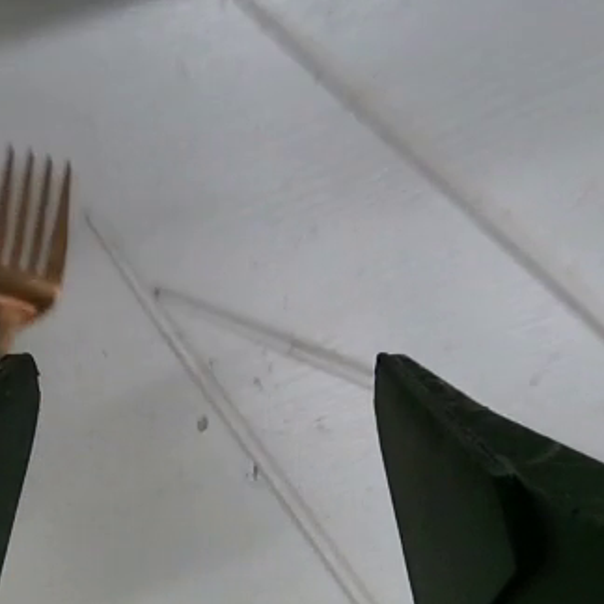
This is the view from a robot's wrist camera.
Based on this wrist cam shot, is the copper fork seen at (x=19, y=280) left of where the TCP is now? Yes
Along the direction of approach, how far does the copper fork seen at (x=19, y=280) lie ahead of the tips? 73 millimetres
